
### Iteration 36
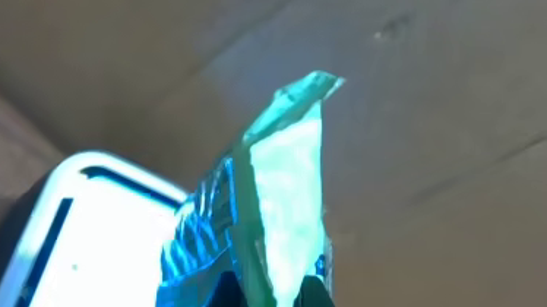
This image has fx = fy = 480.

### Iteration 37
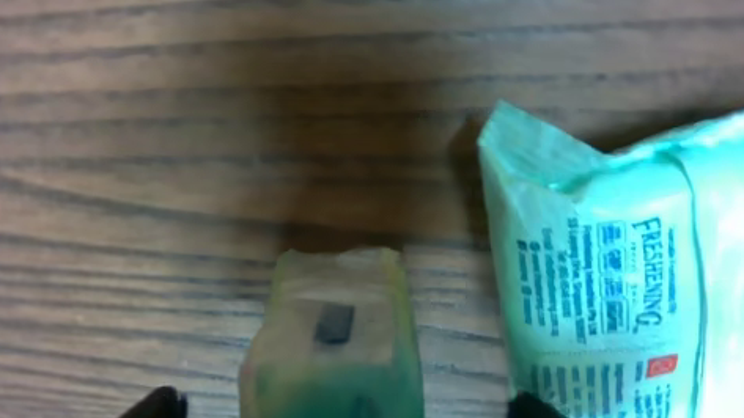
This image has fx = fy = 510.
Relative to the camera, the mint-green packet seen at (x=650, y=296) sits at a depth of 8.5 centimetres.
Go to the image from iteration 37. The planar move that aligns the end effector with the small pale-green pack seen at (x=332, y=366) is 0.4 centimetres left and 2.4 centimetres up.
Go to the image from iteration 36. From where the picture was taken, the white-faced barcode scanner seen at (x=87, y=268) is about 21.2 centimetres away.
